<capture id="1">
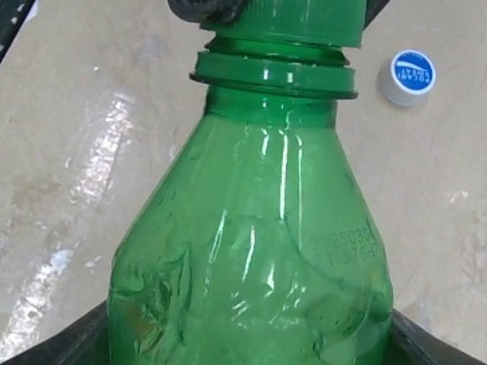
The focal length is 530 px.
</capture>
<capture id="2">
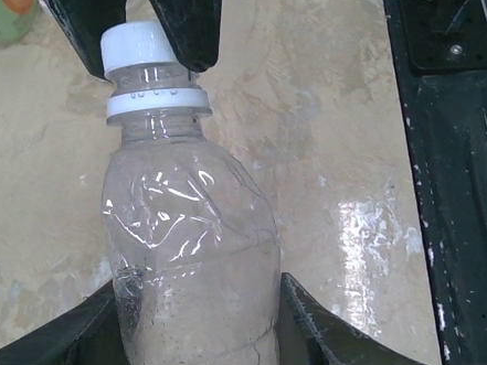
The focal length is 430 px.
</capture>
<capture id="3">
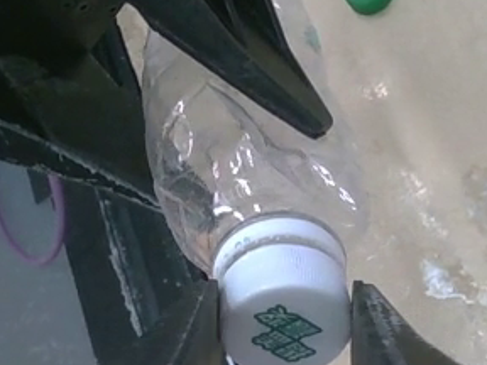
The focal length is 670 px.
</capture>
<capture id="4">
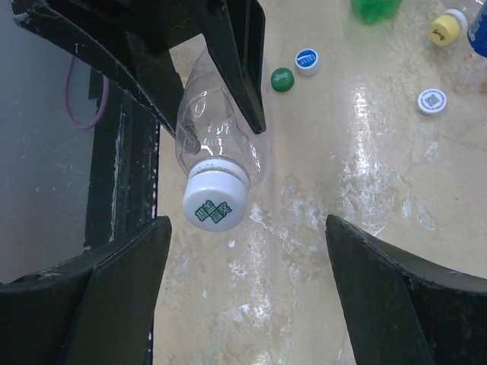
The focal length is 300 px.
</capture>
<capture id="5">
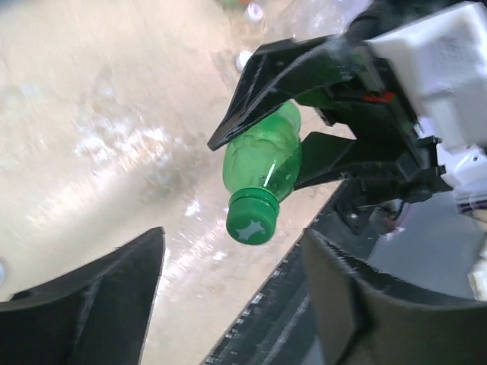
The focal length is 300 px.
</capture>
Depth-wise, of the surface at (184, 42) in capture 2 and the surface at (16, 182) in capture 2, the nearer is the surface at (184, 42) in capture 2.
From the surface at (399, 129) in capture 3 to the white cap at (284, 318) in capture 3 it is 258 mm.
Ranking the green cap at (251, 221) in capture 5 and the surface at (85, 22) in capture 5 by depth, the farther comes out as the surface at (85, 22) in capture 5.
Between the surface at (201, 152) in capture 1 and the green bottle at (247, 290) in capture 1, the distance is 27 mm.
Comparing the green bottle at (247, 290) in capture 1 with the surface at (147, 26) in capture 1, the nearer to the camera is the green bottle at (247, 290) in capture 1.
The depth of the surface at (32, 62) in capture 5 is 309 mm.
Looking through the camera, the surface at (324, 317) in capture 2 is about 100 mm away.
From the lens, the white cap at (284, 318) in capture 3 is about 138 mm away.
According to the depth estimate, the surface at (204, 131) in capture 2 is 370 mm from the camera.
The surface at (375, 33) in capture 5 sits 190 mm from the camera.
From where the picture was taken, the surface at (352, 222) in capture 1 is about 101 mm away.
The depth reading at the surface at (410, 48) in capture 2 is 385 mm.
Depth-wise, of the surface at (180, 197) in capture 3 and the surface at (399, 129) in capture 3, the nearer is the surface at (180, 197) in capture 3.
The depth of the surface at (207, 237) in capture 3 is 168 mm.
